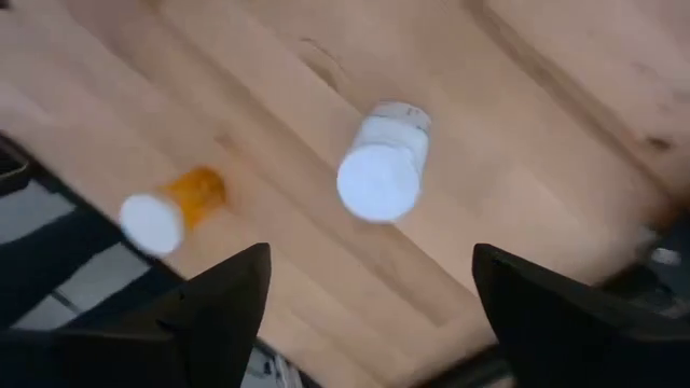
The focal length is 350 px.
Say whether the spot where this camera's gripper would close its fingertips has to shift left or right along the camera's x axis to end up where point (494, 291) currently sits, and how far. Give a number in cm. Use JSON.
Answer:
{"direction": "right", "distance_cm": 3.0}

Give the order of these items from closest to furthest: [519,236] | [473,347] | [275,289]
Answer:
[519,236] → [473,347] → [275,289]

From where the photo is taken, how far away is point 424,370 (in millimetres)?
310

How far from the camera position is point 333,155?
0.247 metres

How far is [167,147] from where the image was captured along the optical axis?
0.924 feet

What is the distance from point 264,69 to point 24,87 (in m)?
0.226

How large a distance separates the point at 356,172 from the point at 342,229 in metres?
0.121

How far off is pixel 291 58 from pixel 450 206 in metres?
0.145

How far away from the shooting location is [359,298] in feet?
0.968

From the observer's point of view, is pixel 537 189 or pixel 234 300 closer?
pixel 234 300

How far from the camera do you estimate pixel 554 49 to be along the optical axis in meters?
0.188

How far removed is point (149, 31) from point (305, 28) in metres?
0.117

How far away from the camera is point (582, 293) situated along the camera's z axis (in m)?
0.071

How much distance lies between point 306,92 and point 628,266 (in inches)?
9.45

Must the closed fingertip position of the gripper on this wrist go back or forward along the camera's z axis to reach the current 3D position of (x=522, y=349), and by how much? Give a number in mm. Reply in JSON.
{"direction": "back", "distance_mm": 27}

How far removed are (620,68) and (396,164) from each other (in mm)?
141

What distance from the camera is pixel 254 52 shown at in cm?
23.2

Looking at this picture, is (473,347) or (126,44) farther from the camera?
(473,347)

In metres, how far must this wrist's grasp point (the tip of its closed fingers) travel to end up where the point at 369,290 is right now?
0.190

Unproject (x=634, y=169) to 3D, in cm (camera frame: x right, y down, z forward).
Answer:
(17.1, -1.5, 20.2)

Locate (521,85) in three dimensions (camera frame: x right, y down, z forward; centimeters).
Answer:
(10.3, -6.3, 20.0)

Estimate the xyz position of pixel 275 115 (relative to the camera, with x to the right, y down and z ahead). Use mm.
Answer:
(-47, -56, 247)

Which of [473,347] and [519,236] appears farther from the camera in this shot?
[473,347]

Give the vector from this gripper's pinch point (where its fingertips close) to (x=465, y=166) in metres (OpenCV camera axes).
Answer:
(0.069, -0.037, 0.118)

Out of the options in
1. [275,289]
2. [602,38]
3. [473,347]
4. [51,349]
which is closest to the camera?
[51,349]

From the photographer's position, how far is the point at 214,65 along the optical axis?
0.243 metres

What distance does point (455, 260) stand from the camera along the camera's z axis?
0.842 feet
